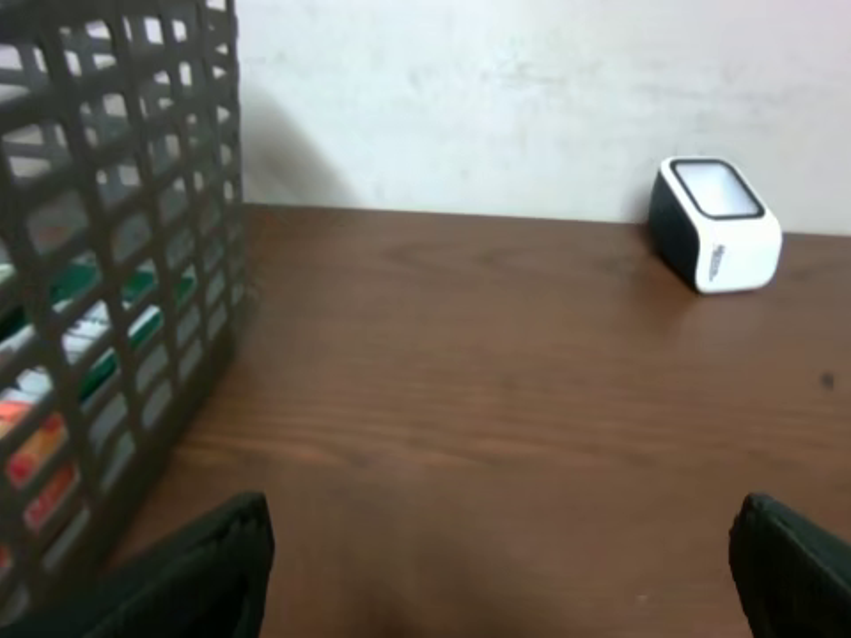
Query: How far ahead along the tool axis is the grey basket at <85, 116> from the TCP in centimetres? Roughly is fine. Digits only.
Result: 14
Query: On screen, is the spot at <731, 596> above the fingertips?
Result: no
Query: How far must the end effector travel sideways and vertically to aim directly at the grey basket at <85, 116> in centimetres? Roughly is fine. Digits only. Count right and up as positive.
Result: (-14, 5)
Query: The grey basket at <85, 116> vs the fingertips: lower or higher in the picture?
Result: higher
